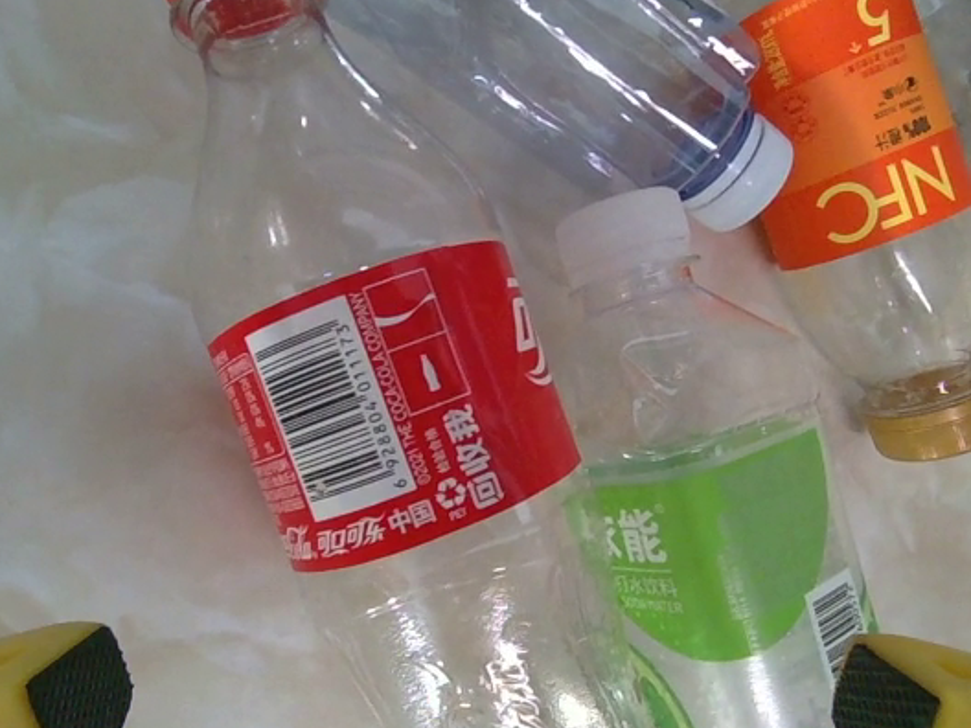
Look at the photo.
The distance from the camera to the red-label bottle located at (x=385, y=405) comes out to 116 millimeters.
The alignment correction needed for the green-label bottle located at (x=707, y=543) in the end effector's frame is 48 millimeters to the right and 21 millimeters down.
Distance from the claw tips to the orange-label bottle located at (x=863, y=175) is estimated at 182 millimeters.
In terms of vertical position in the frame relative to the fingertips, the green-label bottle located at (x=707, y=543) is further up.
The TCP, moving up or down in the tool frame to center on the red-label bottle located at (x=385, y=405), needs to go 20 millimeters up.
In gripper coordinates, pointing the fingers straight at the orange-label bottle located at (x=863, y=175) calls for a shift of 108 millimeters to the right and 40 millimeters up.
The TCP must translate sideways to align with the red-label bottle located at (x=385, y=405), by 15 millimeters to the left.
